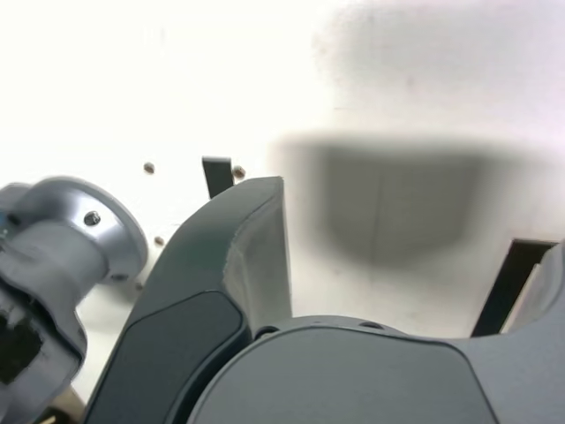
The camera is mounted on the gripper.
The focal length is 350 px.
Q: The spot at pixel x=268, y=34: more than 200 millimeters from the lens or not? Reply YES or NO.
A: NO
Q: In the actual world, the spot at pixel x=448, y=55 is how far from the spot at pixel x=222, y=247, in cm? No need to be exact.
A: It comes to 14 centimeters.
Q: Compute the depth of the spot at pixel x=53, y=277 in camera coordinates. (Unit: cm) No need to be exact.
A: The depth is 22 centimeters.
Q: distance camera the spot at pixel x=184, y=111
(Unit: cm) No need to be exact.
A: Depth: 20 centimeters.
